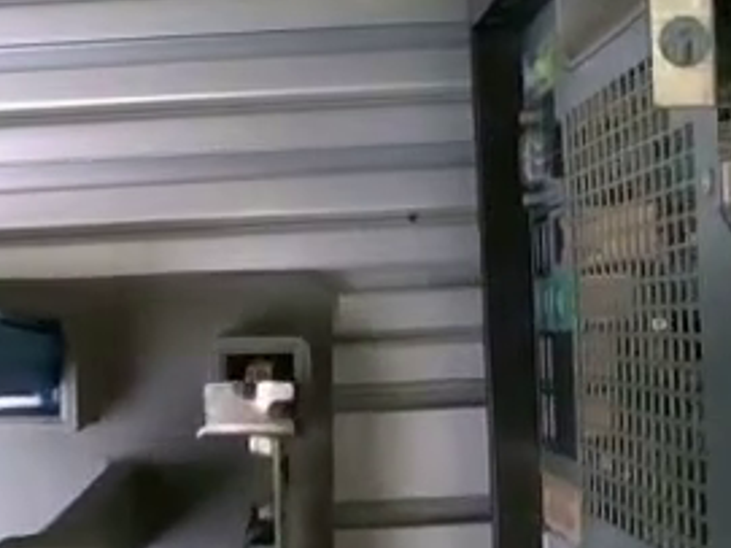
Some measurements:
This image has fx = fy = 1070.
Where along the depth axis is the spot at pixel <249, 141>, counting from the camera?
Its depth is about 35.8 cm.
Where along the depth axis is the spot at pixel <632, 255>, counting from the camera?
Its depth is about 26.2 cm.
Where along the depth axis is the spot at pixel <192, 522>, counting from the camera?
Its depth is about 34.0 cm.
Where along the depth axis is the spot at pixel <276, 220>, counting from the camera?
Its depth is about 35.8 cm.
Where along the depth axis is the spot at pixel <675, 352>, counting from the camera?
Its depth is about 23.8 cm.
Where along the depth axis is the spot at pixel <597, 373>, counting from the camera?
Its depth is about 28.9 cm.
